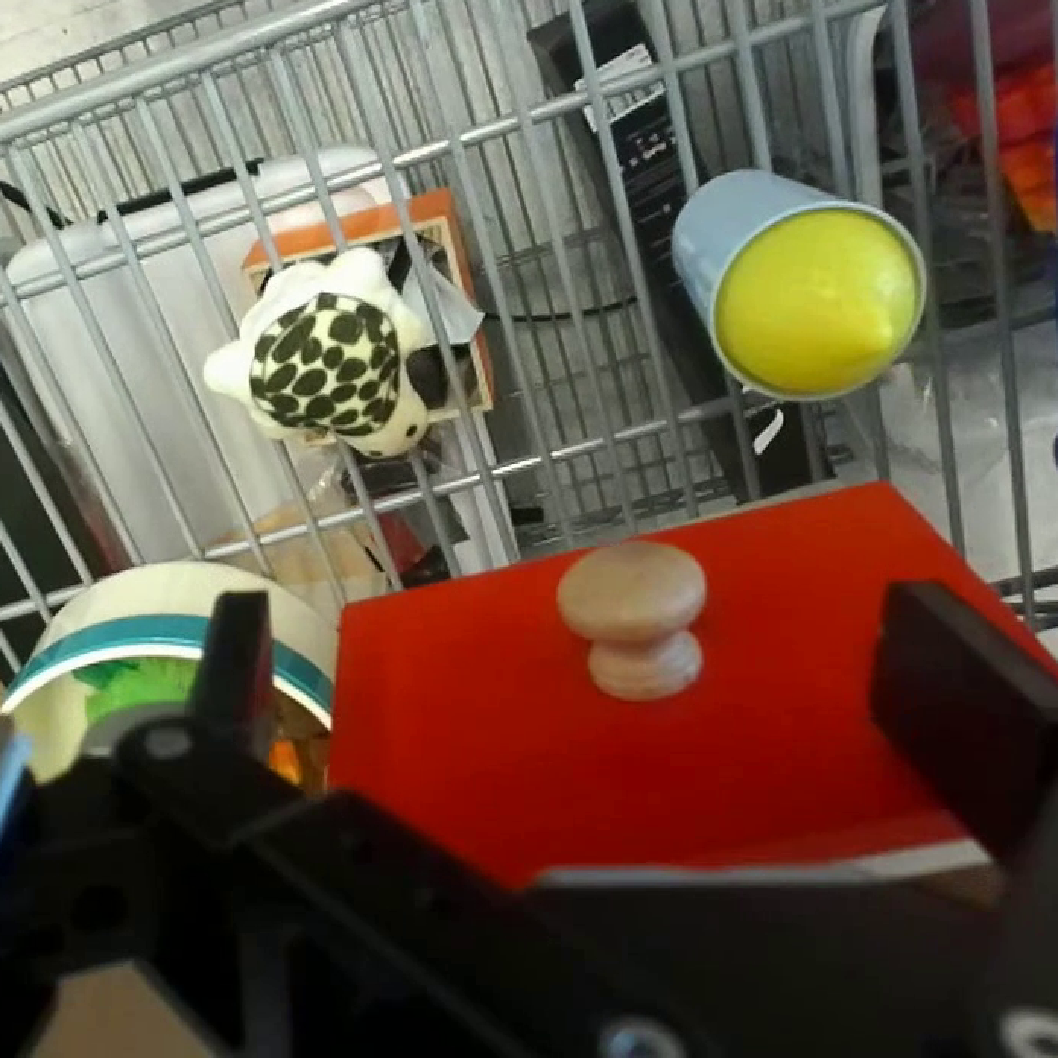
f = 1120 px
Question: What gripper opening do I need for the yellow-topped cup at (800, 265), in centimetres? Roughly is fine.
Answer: Around 5 centimetres, I'd say.

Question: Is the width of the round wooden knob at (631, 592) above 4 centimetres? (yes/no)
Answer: no

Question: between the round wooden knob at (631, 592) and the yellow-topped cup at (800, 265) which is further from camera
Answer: The yellow-topped cup lies farther out.

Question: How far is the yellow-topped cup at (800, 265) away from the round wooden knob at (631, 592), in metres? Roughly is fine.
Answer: Estimated: 0.11 metres.

